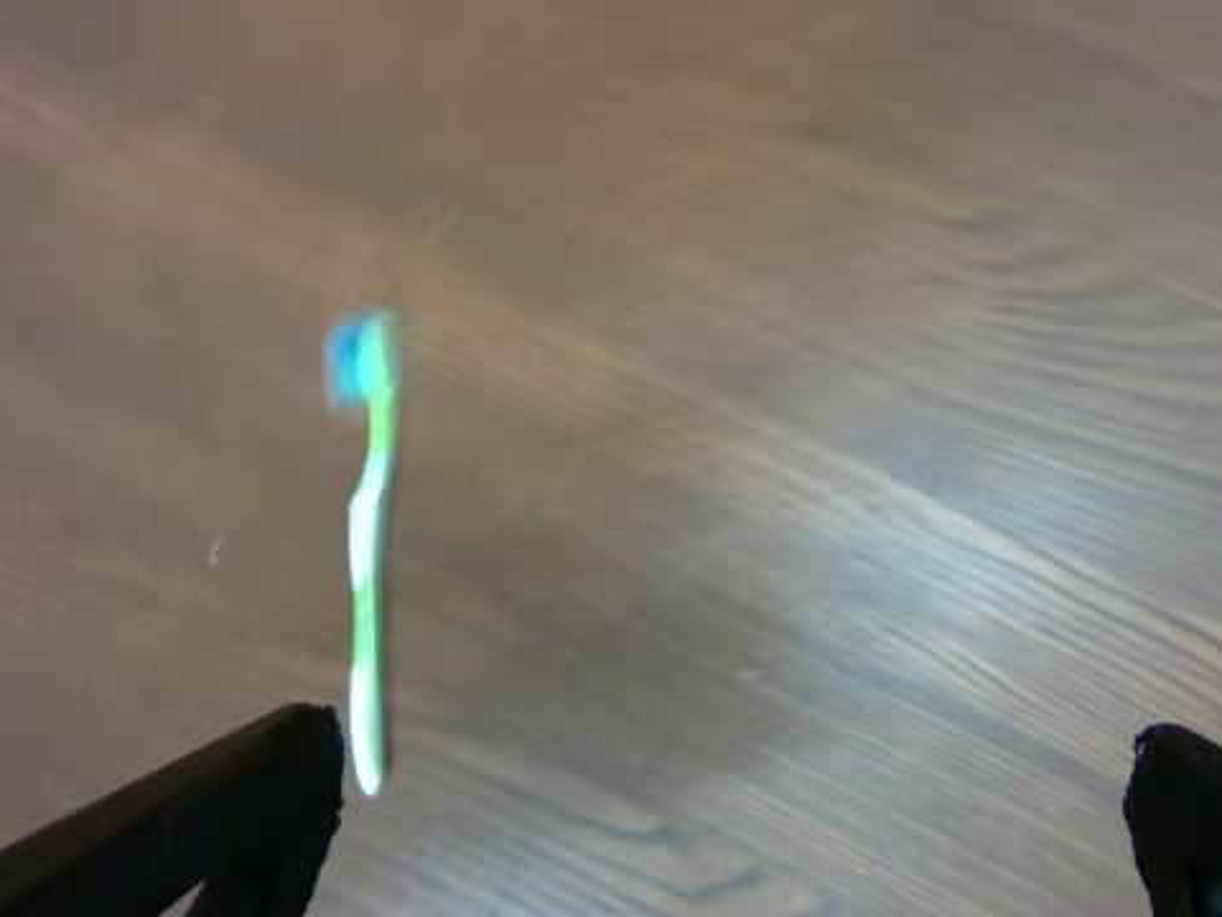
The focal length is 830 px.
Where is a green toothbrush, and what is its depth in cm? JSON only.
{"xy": [362, 355], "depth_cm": 34.7}
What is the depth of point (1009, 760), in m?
0.326
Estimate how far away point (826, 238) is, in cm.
35.1
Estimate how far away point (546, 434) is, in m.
0.342
